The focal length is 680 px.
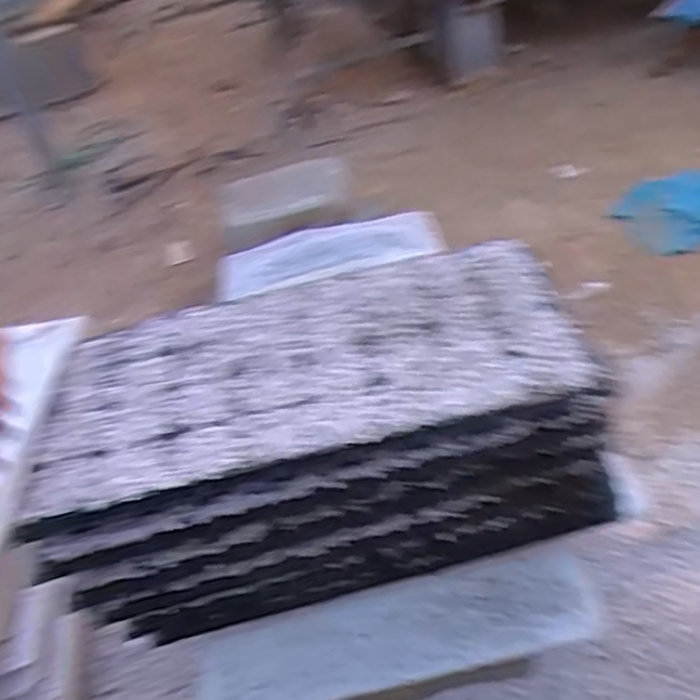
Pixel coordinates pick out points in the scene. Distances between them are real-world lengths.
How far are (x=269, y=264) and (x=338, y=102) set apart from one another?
1091mm

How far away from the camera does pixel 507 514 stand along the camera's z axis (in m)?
0.628

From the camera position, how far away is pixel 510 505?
622 mm

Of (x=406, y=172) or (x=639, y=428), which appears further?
(x=406, y=172)

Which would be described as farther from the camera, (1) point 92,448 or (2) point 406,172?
(2) point 406,172

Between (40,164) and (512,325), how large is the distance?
2.062 meters

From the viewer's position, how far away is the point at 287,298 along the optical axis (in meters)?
0.701

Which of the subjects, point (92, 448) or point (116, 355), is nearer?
point (92, 448)

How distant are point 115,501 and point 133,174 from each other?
1748mm

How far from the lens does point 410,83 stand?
213.5 cm

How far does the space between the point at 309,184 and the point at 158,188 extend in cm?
74.1

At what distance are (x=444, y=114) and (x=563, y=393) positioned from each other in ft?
5.167

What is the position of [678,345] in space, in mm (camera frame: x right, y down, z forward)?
(532, -7, 1072)

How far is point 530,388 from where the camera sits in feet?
1.737

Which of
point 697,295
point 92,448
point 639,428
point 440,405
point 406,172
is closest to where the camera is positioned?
point 440,405

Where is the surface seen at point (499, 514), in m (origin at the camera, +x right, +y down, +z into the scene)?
(0.139, 0.153, 0.627)

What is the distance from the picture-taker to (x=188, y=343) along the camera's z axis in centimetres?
67.2

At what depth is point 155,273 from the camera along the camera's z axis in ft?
5.535

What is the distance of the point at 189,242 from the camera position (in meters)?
1.769

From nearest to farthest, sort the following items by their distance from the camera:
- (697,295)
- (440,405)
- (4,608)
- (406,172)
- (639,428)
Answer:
1. (440,405)
2. (4,608)
3. (639,428)
4. (697,295)
5. (406,172)

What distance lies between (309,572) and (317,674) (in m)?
0.114

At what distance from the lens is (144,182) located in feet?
6.824

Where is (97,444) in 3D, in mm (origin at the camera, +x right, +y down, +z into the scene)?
(-212, 80, 593)
